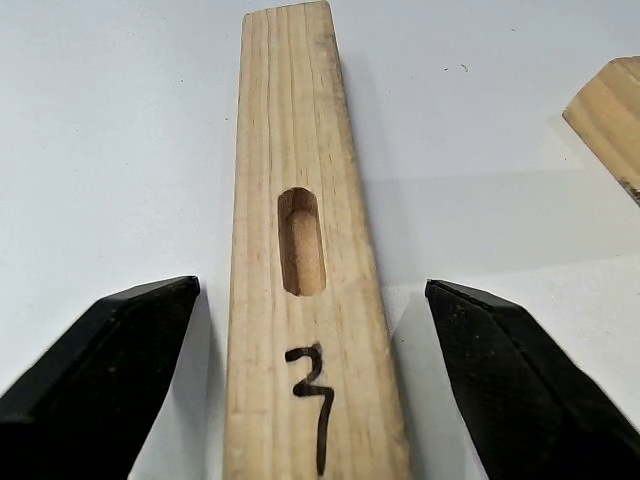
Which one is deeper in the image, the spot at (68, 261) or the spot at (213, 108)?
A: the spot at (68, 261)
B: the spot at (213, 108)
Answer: B
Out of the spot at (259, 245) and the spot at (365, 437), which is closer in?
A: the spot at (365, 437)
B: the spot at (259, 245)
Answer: A
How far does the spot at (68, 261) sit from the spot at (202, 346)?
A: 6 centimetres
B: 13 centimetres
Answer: A
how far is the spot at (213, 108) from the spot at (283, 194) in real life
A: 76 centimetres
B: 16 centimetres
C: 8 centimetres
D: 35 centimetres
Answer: C
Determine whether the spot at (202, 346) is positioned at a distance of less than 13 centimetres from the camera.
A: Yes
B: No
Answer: A
